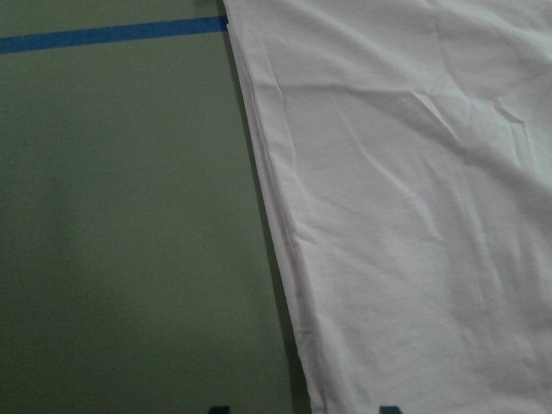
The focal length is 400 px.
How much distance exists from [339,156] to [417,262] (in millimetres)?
64

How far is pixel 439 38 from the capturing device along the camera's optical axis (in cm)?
22.3

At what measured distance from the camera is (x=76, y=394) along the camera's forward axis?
0.17 m

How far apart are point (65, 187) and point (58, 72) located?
0.215ft

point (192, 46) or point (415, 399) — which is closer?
point (415, 399)

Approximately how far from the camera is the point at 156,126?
20.6 centimetres

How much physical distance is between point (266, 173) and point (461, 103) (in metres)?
0.11

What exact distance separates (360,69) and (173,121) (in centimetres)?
10.3

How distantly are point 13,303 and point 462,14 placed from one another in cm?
27.7

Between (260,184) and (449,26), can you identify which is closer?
(260,184)

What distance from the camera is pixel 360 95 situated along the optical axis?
0.21 m

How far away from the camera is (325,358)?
0.18 metres

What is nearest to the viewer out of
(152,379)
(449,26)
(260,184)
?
(152,379)

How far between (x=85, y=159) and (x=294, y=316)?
12.8 centimetres

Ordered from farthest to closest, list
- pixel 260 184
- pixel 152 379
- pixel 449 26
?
pixel 449 26
pixel 260 184
pixel 152 379

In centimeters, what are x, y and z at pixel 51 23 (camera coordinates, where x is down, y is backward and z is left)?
(-10.2, -21.9, 12.3)

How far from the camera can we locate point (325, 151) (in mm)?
204

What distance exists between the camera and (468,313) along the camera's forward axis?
0.610ft

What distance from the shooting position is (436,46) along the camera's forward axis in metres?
0.22

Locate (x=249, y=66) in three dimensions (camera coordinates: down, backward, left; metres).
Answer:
(-0.076, -0.214, 0.014)

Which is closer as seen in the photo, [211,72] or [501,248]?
[501,248]

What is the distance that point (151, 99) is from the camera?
20.9 cm

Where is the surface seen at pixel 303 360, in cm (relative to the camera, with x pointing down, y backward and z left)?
(6.7, -17.9, -1.2)
